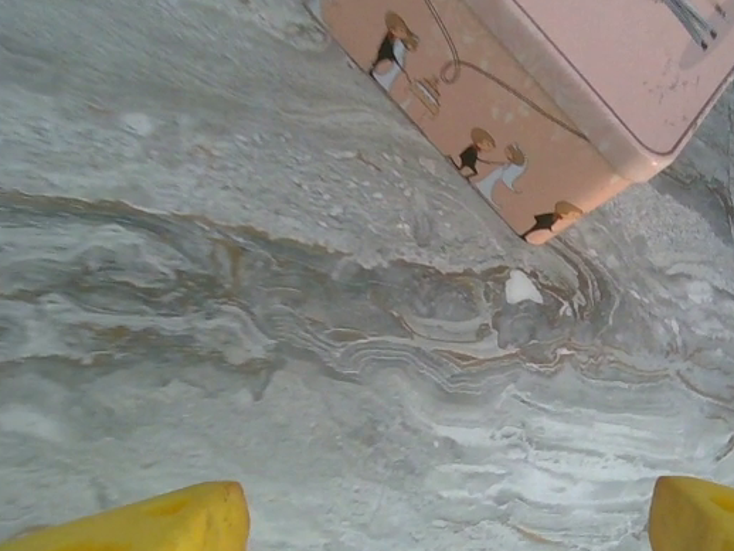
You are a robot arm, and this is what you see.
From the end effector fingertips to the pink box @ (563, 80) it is 17.3cm.
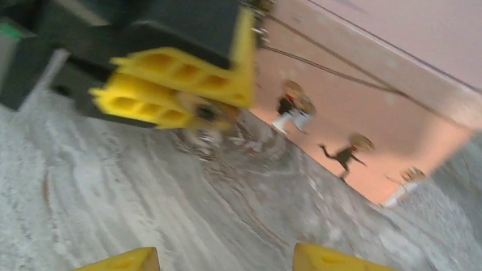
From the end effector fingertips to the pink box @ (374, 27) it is 12.4cm.
